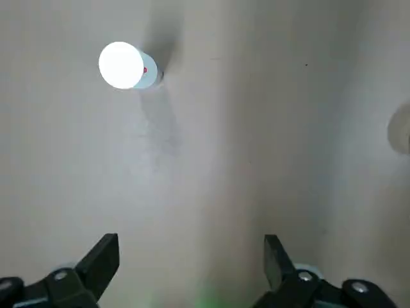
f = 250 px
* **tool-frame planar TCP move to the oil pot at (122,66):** 0.105 m left; 0.149 m up
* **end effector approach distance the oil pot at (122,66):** 0.189 m
